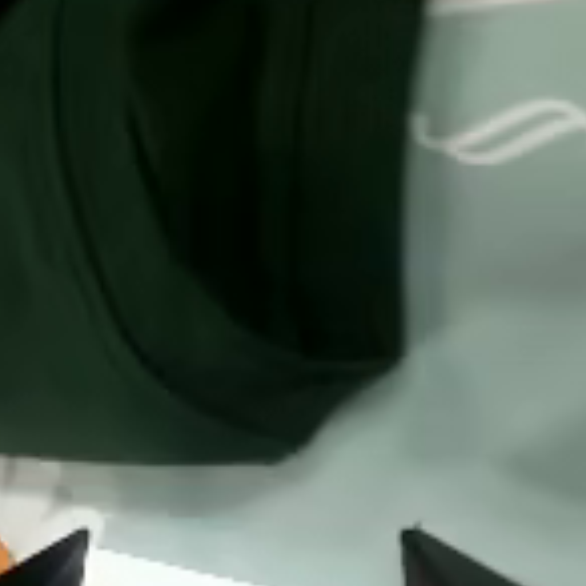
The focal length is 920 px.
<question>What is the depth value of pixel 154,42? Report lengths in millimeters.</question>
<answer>183 mm</answer>
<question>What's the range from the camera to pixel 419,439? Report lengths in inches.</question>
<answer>7.1 in</answer>
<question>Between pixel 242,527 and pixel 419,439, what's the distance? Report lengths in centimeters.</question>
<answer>5.7 cm</answer>
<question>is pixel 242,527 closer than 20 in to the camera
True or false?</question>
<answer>true</answer>
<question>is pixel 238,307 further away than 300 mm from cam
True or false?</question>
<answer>false</answer>
